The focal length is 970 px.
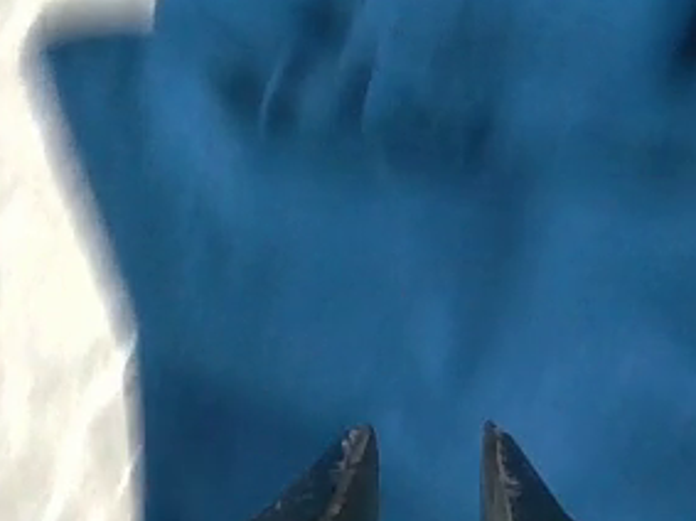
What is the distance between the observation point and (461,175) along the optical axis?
220 mm

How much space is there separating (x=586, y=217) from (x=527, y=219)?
0.015m

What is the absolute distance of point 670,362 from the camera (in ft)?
0.616

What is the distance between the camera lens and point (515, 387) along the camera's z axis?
21.7 cm

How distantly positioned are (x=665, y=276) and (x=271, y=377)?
0.130m

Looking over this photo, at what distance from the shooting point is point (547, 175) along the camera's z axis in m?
0.203

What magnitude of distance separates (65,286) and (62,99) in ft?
0.219

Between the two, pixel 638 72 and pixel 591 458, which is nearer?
pixel 638 72

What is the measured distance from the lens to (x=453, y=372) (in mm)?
230

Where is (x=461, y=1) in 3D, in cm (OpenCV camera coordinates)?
(2.4, -5.5, 20.7)

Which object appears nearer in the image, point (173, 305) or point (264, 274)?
point (264, 274)

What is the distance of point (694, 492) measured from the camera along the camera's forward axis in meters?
0.188

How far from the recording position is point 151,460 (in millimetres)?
334

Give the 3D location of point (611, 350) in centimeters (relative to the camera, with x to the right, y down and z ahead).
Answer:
(5.5, 1.9, 19.7)

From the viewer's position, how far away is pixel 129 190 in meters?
0.317

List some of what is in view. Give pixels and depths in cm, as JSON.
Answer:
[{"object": "blue cloth", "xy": [539, 190], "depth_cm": 20.5}]

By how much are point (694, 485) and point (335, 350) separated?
0.105 meters

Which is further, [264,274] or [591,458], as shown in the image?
[264,274]
